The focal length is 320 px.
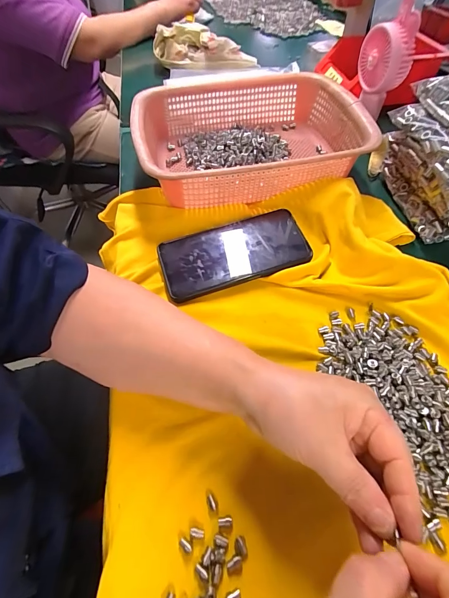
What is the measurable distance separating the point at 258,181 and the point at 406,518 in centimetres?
32.6

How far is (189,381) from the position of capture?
0.23 m

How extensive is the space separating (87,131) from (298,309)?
92.3 centimetres

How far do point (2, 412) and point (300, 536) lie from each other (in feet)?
0.70

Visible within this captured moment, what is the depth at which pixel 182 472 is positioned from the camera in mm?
251

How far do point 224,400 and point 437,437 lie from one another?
0.586ft

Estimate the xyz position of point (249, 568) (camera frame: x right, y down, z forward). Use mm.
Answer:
(16, 180, 222)

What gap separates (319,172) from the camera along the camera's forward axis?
0.37m

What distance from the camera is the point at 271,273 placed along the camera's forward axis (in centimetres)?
34.2

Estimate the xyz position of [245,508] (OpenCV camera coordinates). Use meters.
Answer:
(0.015, 0.152, 0.239)

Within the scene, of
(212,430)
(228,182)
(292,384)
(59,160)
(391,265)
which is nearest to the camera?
(292,384)

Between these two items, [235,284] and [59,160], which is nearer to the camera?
[235,284]

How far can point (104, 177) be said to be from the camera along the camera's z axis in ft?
3.27

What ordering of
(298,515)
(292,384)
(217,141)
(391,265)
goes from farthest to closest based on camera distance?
(217,141) → (391,265) → (298,515) → (292,384)

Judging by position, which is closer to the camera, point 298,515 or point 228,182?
point 298,515

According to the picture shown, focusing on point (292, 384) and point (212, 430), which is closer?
point (292, 384)

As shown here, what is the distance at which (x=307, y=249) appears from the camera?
34.8 centimetres

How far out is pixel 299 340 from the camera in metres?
0.32

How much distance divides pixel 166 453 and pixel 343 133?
0.45 meters

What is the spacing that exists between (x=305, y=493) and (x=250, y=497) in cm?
4.0

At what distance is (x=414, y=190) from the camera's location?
0.39m

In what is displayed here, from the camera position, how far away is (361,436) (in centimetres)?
19.6

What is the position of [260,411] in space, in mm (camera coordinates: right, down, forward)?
(22, 71, 204)
